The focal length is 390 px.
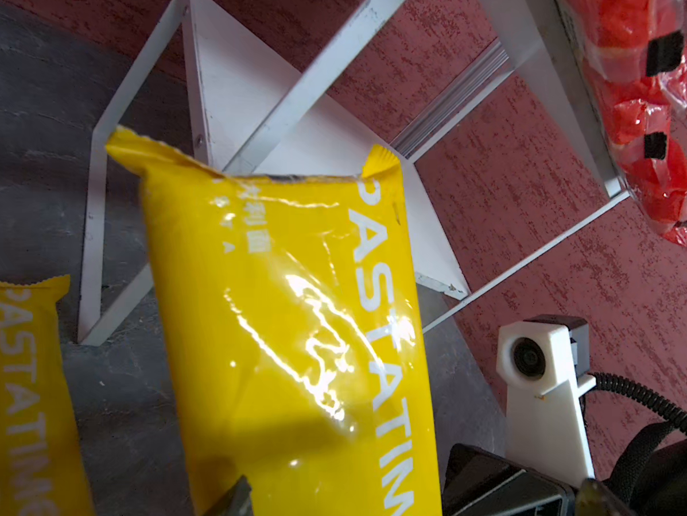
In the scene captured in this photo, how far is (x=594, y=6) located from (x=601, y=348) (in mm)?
687

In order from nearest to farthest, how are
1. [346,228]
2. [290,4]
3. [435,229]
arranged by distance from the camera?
1. [346,228]
2. [435,229]
3. [290,4]

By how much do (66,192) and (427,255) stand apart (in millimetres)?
301

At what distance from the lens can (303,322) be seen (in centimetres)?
11.2

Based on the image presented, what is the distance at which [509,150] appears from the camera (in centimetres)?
75.9

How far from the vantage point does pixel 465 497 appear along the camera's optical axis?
161mm

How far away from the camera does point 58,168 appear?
0.363 meters

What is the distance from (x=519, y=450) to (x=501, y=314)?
23.63 inches

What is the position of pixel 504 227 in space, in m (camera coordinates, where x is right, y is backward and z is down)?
(0.336, -0.760, -0.058)

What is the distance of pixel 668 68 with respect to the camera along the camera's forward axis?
12.9 centimetres

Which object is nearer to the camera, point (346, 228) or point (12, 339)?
point (346, 228)

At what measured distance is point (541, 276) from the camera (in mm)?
708

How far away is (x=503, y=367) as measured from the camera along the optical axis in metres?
0.194

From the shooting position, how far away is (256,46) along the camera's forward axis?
35.0cm

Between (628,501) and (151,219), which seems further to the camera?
(628,501)

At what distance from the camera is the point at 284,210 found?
0.367ft

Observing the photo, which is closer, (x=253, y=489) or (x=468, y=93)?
(x=253, y=489)

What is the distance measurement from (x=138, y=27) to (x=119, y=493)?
466 millimetres

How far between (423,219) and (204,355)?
0.345m

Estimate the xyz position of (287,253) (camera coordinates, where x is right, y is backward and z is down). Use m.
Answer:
(-0.014, -0.111, -0.001)

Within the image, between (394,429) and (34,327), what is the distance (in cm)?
22.8

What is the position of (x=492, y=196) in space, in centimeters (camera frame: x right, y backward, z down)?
(31.6, -77.9, -12.1)

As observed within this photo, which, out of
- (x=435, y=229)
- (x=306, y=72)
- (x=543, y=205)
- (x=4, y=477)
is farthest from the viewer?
(x=543, y=205)
